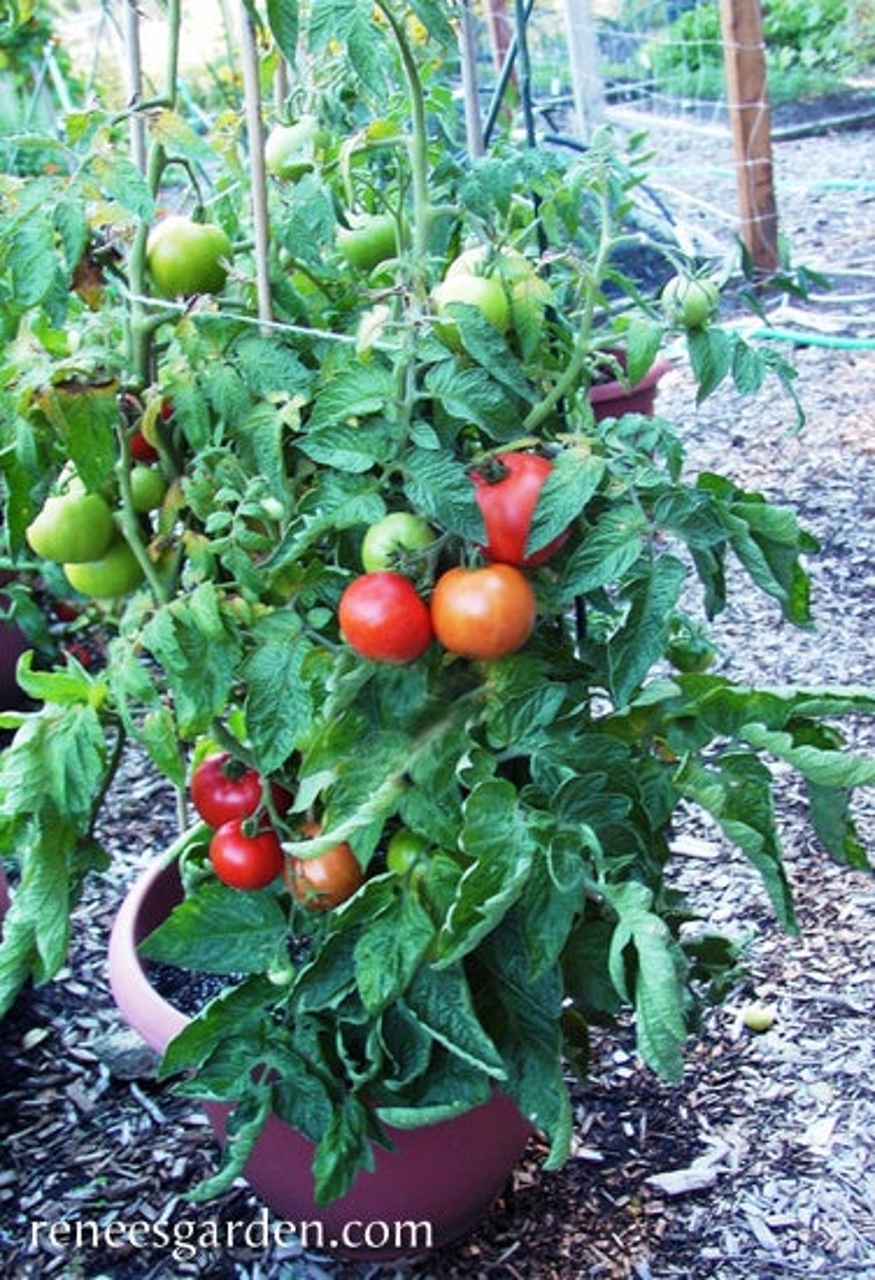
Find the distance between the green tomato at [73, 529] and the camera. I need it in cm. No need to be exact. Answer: Roughly 147 centimetres from the viewpoint.
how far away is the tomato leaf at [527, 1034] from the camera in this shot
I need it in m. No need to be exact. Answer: Maybe 1.53 metres.
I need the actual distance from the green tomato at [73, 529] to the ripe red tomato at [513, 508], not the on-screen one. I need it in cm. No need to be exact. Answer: Just about 33 centimetres.
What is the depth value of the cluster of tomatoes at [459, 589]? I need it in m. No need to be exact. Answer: The cluster of tomatoes at [459, 589] sits about 1.37 metres away.
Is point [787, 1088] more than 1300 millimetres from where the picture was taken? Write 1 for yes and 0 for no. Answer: 1
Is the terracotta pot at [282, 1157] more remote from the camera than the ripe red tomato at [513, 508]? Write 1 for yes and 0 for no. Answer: 1
